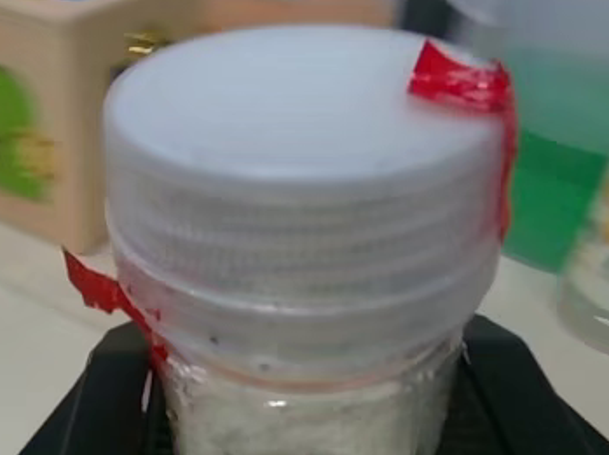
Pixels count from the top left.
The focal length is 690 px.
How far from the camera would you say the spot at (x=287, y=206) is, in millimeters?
54 millimeters.
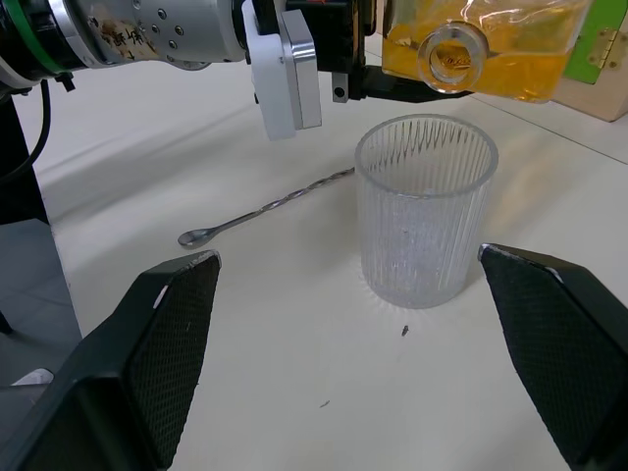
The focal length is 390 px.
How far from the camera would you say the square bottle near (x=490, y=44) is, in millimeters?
154 millimeters.
